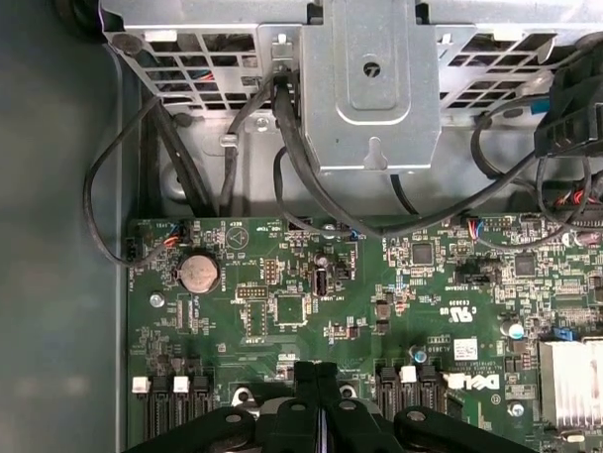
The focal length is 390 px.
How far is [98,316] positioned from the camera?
0.185 metres

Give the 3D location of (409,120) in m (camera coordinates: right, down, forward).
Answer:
(0.038, -0.037, 0.139)

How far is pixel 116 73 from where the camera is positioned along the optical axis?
20.7cm

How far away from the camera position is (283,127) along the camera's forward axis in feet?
0.492

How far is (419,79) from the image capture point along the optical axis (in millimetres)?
140

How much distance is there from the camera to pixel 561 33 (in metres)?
0.151

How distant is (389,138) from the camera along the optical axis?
0.138 metres

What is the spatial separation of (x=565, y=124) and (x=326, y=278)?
12.5 centimetres

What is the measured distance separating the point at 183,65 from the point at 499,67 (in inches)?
5.62

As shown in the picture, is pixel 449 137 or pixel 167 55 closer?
pixel 167 55

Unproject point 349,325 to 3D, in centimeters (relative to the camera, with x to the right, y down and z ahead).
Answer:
(2.6, 5.4, 21.5)

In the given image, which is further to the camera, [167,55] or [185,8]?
[167,55]

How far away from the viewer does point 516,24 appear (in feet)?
0.480

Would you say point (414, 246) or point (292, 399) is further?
point (414, 246)

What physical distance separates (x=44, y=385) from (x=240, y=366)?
0.310 ft

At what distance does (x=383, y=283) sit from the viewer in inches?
8.54

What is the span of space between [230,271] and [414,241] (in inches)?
4.05

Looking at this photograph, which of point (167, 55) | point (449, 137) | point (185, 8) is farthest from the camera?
point (449, 137)

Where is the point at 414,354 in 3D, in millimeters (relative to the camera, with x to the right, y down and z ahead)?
(60, 67, 208)

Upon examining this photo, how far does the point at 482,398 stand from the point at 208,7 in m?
0.231

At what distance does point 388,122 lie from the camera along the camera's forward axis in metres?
0.138

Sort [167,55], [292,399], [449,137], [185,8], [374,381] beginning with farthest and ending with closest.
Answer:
[449,137] → [374,381] → [167,55] → [185,8] → [292,399]

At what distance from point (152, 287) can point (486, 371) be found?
0.188 m
